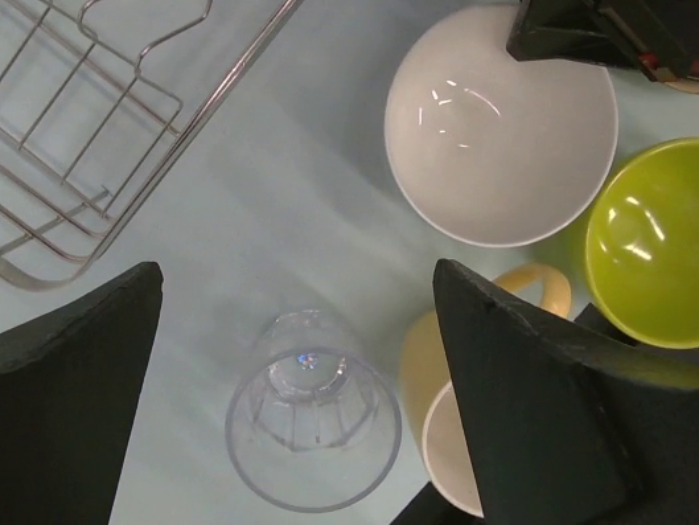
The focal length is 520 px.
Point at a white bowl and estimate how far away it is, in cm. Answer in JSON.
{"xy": [501, 144], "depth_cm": 29.0}
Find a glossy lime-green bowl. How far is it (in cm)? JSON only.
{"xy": [654, 226], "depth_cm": 30.1}
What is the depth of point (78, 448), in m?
0.095
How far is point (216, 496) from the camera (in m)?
0.338
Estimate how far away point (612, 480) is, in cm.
6.6
